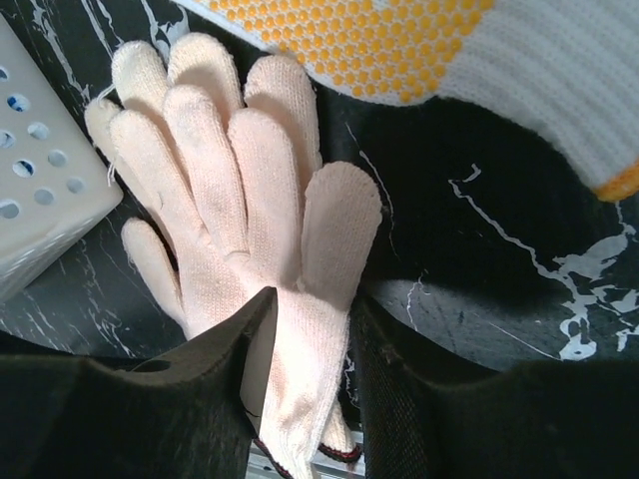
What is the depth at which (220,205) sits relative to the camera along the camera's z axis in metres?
0.159

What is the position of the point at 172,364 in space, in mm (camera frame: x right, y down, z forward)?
(-28, 23, 74)

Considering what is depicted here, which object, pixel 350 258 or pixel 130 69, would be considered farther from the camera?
pixel 130 69

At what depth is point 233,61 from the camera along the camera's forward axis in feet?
0.455

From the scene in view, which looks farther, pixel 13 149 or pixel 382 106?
pixel 13 149

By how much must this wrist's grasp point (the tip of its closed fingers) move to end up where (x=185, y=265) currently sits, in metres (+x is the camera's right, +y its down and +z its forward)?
(-0.063, -0.009, 0.042)

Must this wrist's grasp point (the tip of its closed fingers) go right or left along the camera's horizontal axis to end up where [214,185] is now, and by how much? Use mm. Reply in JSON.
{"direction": "left", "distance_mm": 40}

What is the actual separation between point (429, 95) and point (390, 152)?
2.5 centimetres

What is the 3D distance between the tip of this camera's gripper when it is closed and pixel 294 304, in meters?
0.009

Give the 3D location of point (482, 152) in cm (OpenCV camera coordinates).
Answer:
(4.8, -2.7, 11.6)

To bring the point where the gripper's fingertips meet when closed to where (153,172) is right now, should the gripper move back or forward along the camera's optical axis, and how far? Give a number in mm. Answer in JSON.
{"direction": "forward", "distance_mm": 26}

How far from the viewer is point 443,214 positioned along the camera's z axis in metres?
0.131

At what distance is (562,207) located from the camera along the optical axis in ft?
0.368

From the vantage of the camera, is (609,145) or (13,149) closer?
(609,145)

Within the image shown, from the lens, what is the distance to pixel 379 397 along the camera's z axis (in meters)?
0.090

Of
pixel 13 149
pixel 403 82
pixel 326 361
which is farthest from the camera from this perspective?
pixel 13 149

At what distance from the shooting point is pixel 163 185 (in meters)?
0.175

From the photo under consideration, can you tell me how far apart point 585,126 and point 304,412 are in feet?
0.515

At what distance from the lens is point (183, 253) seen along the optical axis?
18.9cm

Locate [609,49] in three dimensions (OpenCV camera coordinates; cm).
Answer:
(6.3, -4.2, 8.5)

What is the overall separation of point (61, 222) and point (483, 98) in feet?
0.601

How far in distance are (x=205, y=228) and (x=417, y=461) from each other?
0.452 ft

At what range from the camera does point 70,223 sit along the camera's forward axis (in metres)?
0.185

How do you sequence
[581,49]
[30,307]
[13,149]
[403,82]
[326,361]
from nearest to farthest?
[581,49] < [403,82] < [326,361] < [13,149] < [30,307]

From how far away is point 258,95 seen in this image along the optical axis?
132mm

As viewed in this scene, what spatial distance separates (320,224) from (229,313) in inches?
3.20

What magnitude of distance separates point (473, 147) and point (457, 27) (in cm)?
3.4
